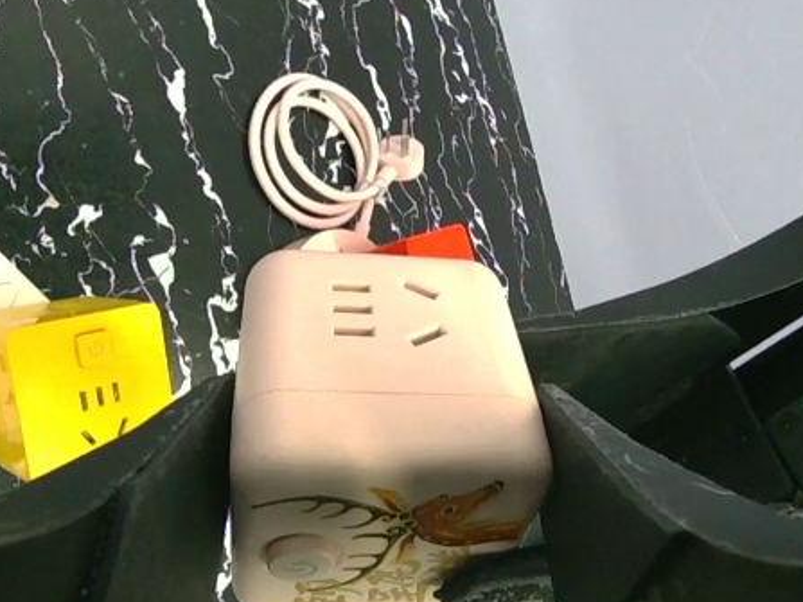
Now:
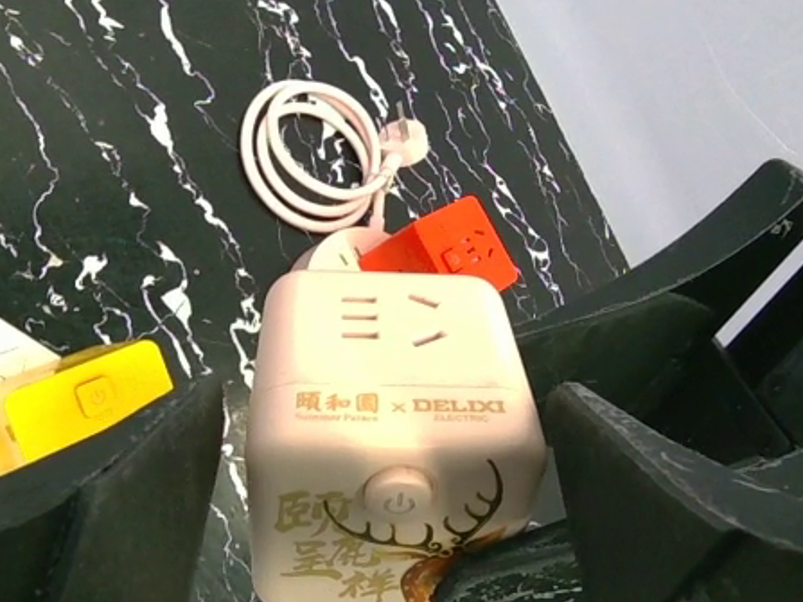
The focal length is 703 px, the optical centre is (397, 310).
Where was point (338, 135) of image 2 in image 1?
[340, 137]
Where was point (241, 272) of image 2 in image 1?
[227, 250]
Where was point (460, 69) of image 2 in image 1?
[461, 98]
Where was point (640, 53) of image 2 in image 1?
[626, 122]
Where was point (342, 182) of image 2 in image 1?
[336, 183]
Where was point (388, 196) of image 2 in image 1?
[377, 206]
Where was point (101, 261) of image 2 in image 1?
[96, 211]
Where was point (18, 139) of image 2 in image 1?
[38, 73]
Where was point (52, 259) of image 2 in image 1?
[50, 200]
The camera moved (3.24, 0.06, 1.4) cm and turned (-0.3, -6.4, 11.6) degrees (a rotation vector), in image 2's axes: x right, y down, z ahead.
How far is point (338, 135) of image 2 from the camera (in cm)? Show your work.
Match in image 1: (340, 137)
Lens distortion: small
With the camera's turn undone = (340, 137) rotated by (0.3, 6.4, -11.6) degrees = (384, 141)
Disparity in x = 384 - 338 = 46 px
Pixels from centre = 384 - 397 = -13 px
Depth = (focal length * move right - pixels from centre * move ahead) / disparity = (703 * 3.24 - (-13) * 1.4) / 46 = (2277.72 - (-18.2)) / 46 = 2295.92 / 46 = 49.9 cm
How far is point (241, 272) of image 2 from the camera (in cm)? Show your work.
Match in image 1: (227, 250)
Lens distortion: small
With the camera's turn undone = (227, 250) rotated by (0.3, 6.4, -11.6) degrees = (299, 274)
Disparity in x = 299 - 241 = 58 px
Pixels from centre = 299 - 397 = -98 px
Depth = (focal length * move right - pixels from centre * move ahead) / disparity = (703 * 3.24 - (-98) * 1.4) / 58 = (2277.72 - (-137.2)) / 58 = 2414.92 / 58 = 41.6 cm
